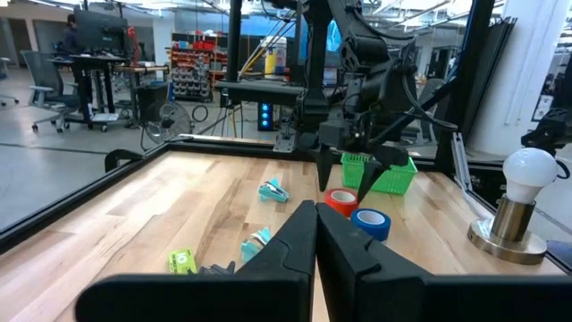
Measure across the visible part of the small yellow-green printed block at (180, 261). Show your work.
Actual span ≈ 3.0 cm
Edges: (169, 263), (194, 260)
Span in the image = sqrt((194 - 169)^2 + (263 - 260)^2) = 25 px
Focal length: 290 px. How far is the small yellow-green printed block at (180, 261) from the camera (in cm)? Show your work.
Distance from the camera = focal length * actual span / span in the image = 290 * 3.0 / 25 = 34.8 cm
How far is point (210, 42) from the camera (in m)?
4.111
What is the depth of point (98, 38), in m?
3.310
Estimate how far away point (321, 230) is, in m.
0.086
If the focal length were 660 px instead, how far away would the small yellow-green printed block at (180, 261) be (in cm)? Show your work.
Distance from the camera = focal length * actual span / span in the image = 660 * 3.0 / 25 = 79.2 cm
